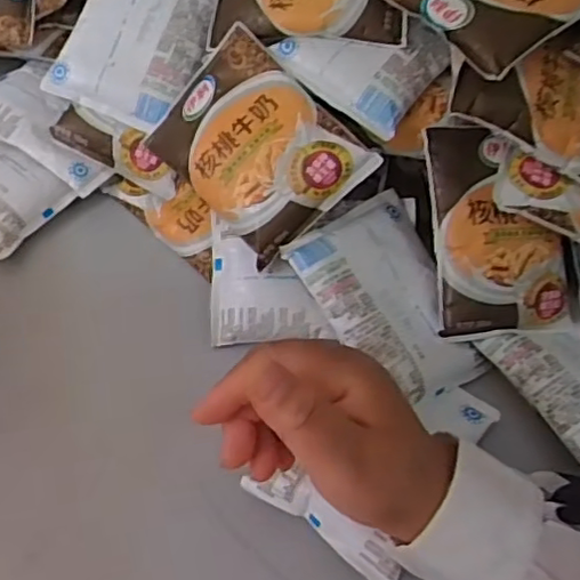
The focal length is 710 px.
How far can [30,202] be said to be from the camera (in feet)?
1.548

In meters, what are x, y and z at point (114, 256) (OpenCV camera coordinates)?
(-0.117, -0.022, 0.469)

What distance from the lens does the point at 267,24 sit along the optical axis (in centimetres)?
44.8

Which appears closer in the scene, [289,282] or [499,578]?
[499,578]

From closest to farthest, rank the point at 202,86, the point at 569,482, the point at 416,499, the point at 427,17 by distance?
the point at 416,499
the point at 569,482
the point at 427,17
the point at 202,86

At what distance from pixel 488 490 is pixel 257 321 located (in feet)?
0.572

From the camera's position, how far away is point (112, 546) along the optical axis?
40.1 cm

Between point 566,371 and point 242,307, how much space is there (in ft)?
0.651

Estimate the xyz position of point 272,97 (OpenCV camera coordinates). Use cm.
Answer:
(-1.1, -11.8, 43.7)

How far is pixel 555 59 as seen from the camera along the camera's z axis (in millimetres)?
425

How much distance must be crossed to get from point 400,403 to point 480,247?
5.29 inches

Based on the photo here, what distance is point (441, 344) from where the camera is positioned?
0.435m

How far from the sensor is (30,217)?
0.471 metres

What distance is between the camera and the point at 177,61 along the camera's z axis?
0.471m

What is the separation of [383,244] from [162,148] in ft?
0.517

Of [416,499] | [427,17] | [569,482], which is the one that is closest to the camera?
[416,499]

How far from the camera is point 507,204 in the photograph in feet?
1.378

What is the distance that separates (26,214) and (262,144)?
168 millimetres

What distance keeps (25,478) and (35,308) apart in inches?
4.15

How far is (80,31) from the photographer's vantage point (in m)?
0.474

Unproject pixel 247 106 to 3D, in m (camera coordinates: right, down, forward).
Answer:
(-0.027, -0.114, 0.441)

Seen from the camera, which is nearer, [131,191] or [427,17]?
[427,17]

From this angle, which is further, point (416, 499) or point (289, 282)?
point (289, 282)
